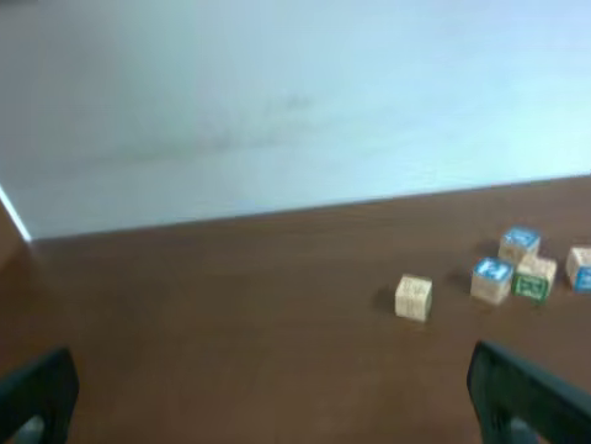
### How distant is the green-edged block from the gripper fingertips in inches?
16.0

